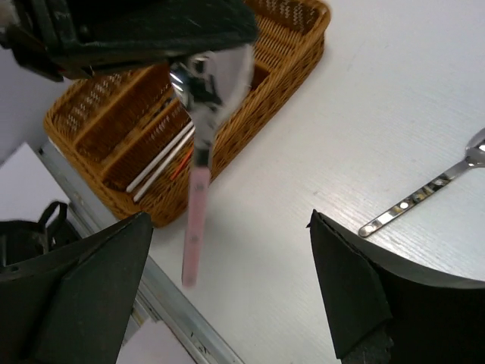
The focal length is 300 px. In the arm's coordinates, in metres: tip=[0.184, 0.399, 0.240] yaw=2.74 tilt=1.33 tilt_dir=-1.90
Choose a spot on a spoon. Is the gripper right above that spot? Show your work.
Spoon: at (414, 199)
Spot straight below the gripper: (291, 278)
Offset right in the picture ≈ 0.145 m
Offset up in the picture ≈ 0.079 m
Picture right, in the arm's axes = (cos(yaw), sin(yaw)) = (cos(2.74), sin(2.74)) = (-0.920, 0.391)
Picture up, in the arm's axes = (-sin(yaw), cos(yaw)) = (-0.391, -0.920)
Move = offset right * picture right + offset up * picture up = 0.145 * (-0.920, 0.391) + 0.079 * (-0.391, -0.920) = (-0.164, -0.016) m
New position = tip + move = (0.184, 0.399) + (-0.164, -0.016) = (0.020, 0.383) m
Length of the move = sqrt((-0.164)^2 + (-0.016)^2) = 0.165 m
Lined up (within 0.02 m)? 0.165 >= 0.02, so no
